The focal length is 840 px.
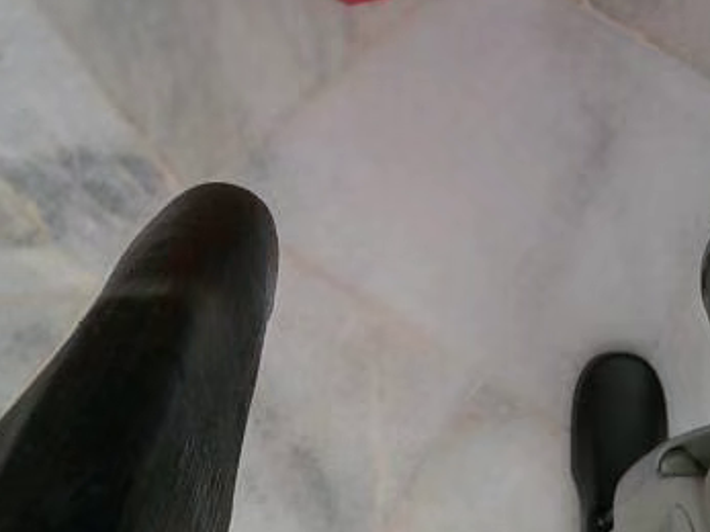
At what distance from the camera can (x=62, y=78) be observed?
723 mm

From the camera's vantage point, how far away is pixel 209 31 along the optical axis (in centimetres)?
69.4

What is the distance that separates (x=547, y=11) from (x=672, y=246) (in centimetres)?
21.0

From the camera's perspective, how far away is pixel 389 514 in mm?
661

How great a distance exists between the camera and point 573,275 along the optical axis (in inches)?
24.86

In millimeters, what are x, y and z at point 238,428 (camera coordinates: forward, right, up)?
(92, -12, -17)

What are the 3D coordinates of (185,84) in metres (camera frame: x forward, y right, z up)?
(0.698, -0.141, 0.151)

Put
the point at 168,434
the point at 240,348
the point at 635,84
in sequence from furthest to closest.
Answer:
the point at 635,84
the point at 240,348
the point at 168,434

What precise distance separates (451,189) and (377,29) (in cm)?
14.4

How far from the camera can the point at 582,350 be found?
0.630m

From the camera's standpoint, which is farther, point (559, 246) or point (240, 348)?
point (559, 246)

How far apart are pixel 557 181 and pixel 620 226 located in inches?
2.37

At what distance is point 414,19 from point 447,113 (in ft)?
0.270

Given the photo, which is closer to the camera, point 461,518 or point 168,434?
point 168,434

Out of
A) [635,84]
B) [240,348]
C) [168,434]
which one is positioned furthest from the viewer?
[635,84]

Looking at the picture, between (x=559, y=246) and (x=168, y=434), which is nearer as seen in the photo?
(x=168, y=434)

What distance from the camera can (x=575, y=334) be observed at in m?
0.631

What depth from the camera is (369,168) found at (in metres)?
0.665

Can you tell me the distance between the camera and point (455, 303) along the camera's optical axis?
0.650 m

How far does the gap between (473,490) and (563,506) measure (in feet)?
0.228

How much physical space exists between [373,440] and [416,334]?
0.295 feet

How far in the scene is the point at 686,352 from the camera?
2.018 feet

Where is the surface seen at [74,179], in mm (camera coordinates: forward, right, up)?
(720, -235, 74)
